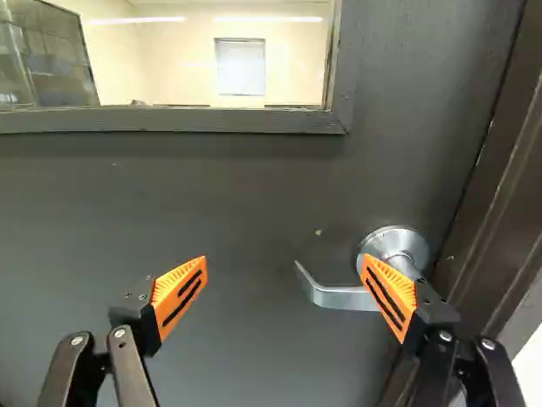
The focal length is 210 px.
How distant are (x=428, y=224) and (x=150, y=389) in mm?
287

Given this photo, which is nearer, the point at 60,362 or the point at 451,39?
the point at 60,362

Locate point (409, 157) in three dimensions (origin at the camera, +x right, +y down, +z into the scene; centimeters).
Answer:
(14.5, -4.8, 21.3)

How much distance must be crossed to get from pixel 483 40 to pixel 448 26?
0.036m

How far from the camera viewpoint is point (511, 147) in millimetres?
172

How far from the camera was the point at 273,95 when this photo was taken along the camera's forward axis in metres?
0.219

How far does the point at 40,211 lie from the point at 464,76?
48.6cm

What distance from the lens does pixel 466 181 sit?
0.213 metres

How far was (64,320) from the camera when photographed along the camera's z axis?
32.3 centimetres

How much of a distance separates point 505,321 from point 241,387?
0.396 m

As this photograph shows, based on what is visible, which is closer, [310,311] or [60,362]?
[60,362]

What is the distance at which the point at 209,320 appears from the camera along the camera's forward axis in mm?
305

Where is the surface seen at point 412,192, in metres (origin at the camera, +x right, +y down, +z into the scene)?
(0.158, -0.012, 0.226)

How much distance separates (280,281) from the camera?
275 mm

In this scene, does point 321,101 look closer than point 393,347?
Yes

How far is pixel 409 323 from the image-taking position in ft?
0.359

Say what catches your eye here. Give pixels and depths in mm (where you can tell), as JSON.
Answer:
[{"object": "lever", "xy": [341, 298], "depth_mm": 198}, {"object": "shut door", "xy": [210, 204], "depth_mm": 244}, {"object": "window", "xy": [184, 65]}]

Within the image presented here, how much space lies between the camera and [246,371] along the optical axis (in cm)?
33.9
